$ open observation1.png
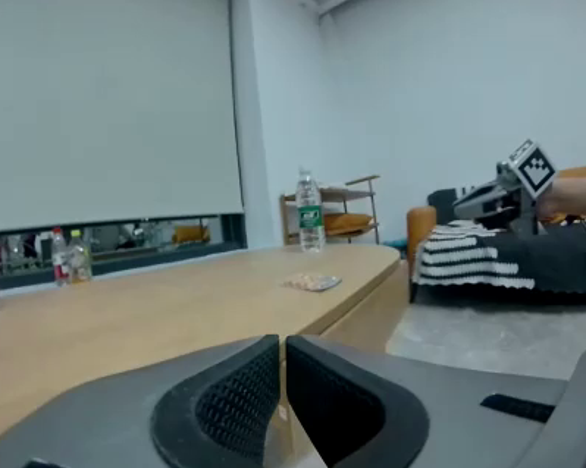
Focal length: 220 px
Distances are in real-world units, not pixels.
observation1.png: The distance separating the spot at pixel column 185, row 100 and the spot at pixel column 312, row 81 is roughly 105.1 cm.
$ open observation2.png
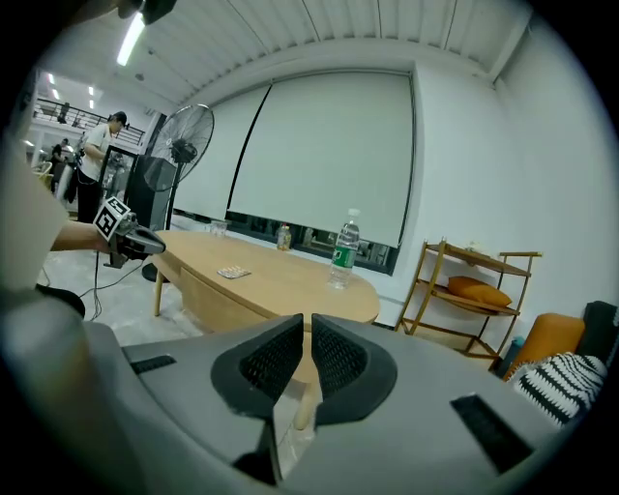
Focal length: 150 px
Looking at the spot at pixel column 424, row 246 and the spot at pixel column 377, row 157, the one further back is the spot at pixel column 377, row 157.
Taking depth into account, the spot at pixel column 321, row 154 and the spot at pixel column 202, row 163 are 186.6 cm apart.
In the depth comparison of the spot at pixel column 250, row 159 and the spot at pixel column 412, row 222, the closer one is the spot at pixel column 412, row 222.
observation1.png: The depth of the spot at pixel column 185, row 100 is 102.0 cm.
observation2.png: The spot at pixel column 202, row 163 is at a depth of 173.9 cm.
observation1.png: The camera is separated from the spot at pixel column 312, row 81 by 156.9 cm.
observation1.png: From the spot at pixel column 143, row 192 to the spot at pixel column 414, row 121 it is 191.5 cm.
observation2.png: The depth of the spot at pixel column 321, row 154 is 117.8 cm.
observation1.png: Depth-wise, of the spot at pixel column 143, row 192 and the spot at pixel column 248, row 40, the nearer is the spot at pixel column 143, row 192.
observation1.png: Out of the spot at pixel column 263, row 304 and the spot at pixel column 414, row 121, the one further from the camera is the spot at pixel column 414, row 121.
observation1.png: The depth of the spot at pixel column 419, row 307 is 111.3 cm.
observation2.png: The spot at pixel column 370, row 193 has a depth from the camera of 106.0 cm.
